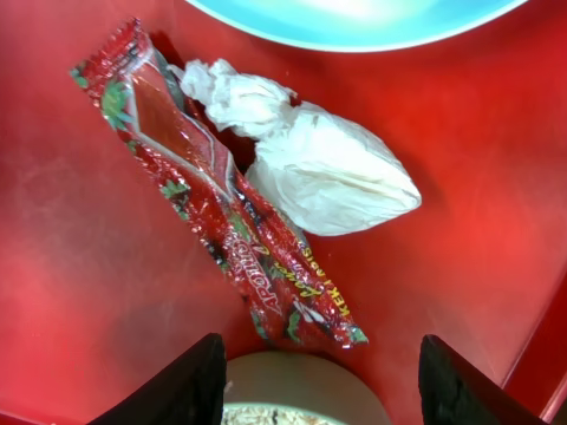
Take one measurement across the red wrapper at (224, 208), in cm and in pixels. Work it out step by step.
True size ≈ 13.9 cm
Endpoints: (105, 44), (321, 342)
Apparent size = √((321 − 105)² + (342 − 44)²) = 368 px
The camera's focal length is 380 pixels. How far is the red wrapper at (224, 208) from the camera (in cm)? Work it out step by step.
Depth = focal length × true size ÷ apparent size = 380 × 13.9 ÷ 368 = 14.4 cm
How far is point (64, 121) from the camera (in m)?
0.150
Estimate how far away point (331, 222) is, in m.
0.123
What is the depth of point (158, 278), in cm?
16.6
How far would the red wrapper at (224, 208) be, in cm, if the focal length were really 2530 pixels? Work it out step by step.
Depth = focal length × true size ÷ apparent size = 2530 × 13.9 ÷ 368 = 95.6 cm
